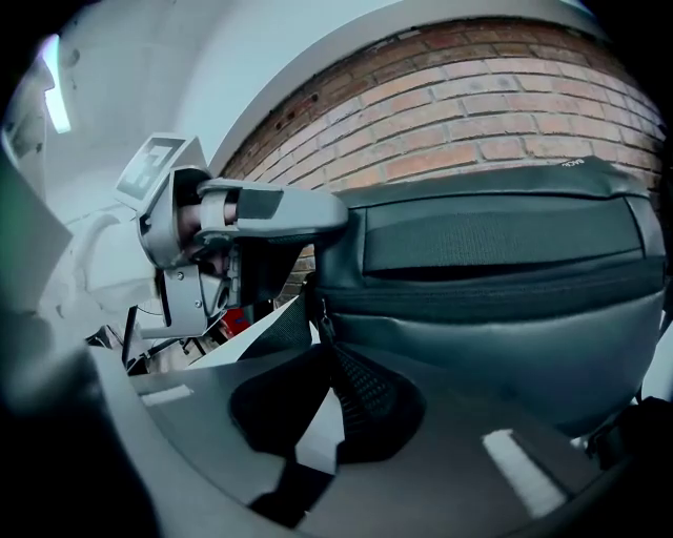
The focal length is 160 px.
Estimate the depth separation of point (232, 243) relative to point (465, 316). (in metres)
Around 0.026 m, I think.

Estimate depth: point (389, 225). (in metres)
Looks like 0.106 m.

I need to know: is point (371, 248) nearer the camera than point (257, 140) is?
Yes.

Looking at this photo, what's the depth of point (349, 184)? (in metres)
The depth is 0.438 m.

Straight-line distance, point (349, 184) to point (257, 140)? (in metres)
Estimated: 0.543 m.

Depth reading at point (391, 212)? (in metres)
0.104 m, roughly.

